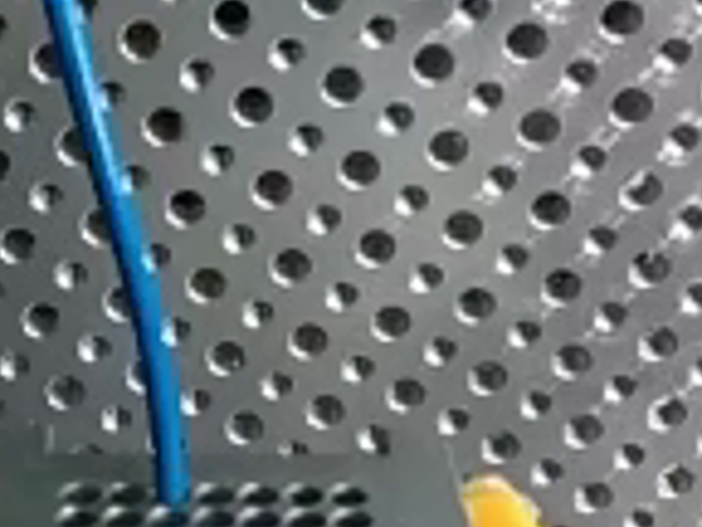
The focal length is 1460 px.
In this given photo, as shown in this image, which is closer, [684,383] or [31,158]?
[31,158]

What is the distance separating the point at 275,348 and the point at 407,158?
0.056m

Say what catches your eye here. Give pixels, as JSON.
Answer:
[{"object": "blue cable", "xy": [99, 100]}]

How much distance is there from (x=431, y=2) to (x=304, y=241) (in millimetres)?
61

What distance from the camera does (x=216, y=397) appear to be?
353mm

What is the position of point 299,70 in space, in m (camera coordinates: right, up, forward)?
(-0.011, 0.042, 0.320)

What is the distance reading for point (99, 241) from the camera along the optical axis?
0.335 meters

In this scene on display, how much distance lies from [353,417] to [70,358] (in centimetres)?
7.1

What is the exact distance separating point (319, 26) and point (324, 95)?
1.5 centimetres

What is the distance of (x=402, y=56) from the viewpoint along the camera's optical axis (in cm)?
32.1

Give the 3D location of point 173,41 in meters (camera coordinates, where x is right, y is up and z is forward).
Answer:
(-0.038, 0.048, 0.314)

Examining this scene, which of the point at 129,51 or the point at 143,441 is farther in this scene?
the point at 143,441

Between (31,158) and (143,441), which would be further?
(143,441)

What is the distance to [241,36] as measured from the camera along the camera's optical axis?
0.316 meters

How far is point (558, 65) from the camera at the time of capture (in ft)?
1.067

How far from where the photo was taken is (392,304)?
34.7cm

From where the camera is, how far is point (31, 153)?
0.322m

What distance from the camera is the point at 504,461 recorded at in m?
0.369
